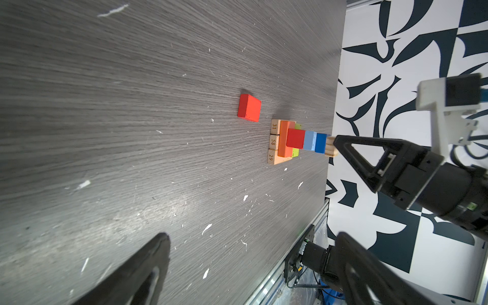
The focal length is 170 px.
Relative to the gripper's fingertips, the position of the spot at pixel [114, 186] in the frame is higher.
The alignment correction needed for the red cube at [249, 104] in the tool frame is 0.003 m right and 0.032 m up.
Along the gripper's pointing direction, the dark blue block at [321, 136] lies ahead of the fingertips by 0.184 m.
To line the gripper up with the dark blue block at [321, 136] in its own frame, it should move 0.116 m right and 0.021 m down.
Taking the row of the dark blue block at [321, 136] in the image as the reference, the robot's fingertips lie below it.
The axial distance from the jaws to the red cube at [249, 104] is 0.163 m.
